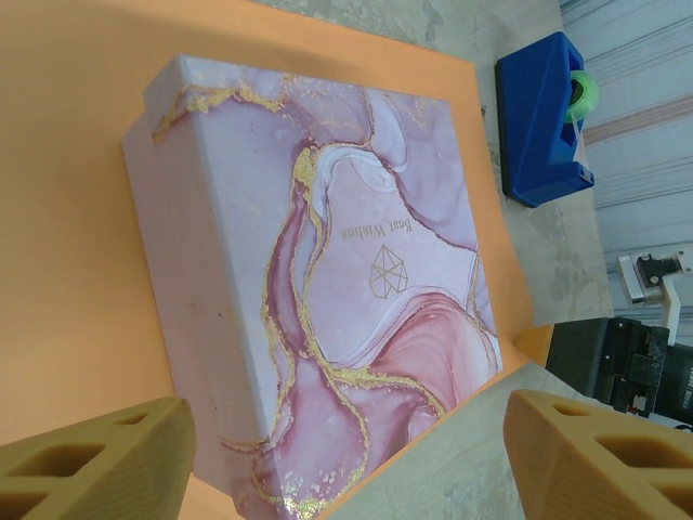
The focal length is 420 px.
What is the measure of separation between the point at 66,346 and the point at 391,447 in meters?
0.13

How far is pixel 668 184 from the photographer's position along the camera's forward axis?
0.61 metres

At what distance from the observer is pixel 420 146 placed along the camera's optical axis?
20.2 cm

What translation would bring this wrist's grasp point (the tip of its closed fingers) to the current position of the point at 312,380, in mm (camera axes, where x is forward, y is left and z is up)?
(46, 11, -7)

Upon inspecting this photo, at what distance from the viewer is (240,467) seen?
0.448ft

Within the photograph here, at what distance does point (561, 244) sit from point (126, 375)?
1.604 ft

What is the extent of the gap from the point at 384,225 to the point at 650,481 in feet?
0.43

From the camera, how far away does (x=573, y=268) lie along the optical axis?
51.8 cm

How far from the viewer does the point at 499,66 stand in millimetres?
435

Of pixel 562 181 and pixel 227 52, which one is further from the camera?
pixel 562 181

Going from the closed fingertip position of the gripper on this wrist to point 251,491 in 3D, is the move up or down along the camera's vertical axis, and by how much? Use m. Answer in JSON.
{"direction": "down", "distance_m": 0.040}

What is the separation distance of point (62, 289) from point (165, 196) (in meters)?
0.05

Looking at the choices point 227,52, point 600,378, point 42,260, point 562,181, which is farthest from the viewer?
point 562,181

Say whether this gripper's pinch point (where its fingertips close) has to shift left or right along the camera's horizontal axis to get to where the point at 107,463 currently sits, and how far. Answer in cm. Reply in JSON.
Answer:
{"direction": "left", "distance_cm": 3.7}

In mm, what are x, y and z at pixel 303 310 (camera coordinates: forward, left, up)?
(142, 13, -18)

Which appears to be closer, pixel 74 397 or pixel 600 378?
pixel 74 397

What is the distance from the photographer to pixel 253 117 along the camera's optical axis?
0.451 feet

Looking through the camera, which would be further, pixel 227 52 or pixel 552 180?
pixel 552 180

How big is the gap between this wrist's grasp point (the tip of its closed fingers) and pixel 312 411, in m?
0.05

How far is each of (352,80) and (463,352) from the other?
0.618 ft

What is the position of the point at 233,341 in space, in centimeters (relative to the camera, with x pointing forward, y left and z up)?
(12.7, 3.3, -2.5)

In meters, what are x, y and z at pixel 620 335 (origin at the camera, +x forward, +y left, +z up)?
(0.306, -0.204, -0.057)

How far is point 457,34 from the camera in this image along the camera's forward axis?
393 mm

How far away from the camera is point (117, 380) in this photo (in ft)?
0.53

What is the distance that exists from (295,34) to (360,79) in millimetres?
55

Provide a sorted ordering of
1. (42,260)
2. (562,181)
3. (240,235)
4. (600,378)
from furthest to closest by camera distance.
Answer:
1. (562,181)
2. (600,378)
3. (42,260)
4. (240,235)

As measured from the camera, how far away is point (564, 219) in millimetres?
520
